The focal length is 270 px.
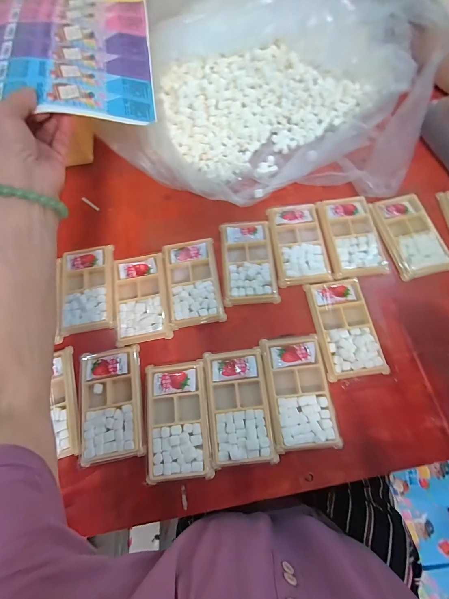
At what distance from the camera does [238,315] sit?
1.288ft

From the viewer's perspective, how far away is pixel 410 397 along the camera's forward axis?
340mm

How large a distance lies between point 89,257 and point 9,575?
36.6cm

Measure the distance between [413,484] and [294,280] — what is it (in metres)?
0.511

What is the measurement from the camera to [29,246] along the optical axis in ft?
0.813

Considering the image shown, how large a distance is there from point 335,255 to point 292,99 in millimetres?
303

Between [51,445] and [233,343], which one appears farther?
[233,343]

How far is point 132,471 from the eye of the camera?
32.9 cm

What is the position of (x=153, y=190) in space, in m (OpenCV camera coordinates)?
(-0.127, -0.196, 0.483)

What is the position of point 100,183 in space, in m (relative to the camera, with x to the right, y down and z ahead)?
(-0.227, -0.211, 0.489)

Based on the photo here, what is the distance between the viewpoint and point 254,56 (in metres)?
0.457

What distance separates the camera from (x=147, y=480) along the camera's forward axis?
31.9cm

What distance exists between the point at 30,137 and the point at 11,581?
345 mm

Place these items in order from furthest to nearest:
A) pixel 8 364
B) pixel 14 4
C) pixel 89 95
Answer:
pixel 14 4
pixel 89 95
pixel 8 364

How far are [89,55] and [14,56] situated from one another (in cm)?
8.3

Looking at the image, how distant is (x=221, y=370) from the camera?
0.359 m

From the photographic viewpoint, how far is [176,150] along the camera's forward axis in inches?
17.47

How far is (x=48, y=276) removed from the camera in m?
0.261

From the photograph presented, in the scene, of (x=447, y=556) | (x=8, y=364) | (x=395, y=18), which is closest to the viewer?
(x=8, y=364)

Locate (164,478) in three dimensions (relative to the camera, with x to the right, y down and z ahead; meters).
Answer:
(-0.071, 0.212, 0.318)

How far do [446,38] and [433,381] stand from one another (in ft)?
1.673

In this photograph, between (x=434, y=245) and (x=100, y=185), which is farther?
(x=100, y=185)

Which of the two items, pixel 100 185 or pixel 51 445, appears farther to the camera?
pixel 100 185
